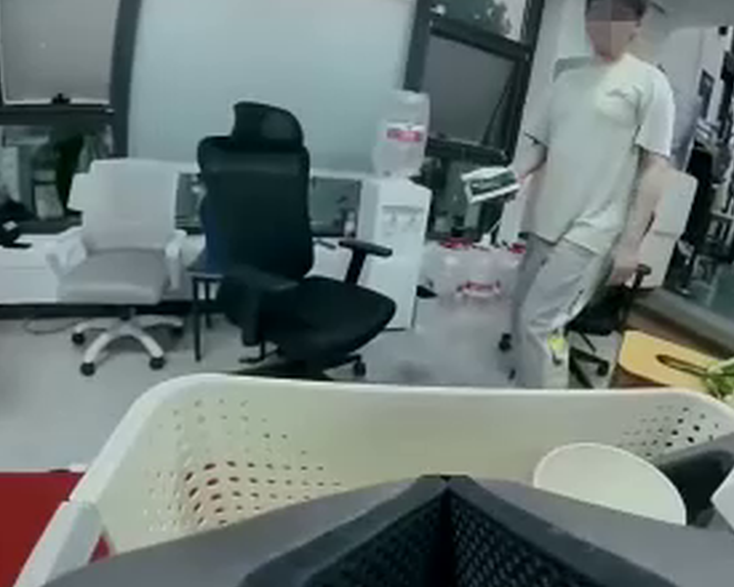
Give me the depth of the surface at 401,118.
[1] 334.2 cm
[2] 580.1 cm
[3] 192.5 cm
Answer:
3
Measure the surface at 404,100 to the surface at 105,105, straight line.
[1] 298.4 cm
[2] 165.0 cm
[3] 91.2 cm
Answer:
2
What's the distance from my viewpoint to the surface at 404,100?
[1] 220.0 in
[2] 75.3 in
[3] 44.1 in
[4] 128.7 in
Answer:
2
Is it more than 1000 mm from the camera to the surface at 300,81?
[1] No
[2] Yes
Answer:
2
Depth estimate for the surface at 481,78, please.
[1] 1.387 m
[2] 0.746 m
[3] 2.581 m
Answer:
3
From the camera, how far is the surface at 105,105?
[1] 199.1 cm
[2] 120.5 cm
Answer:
1
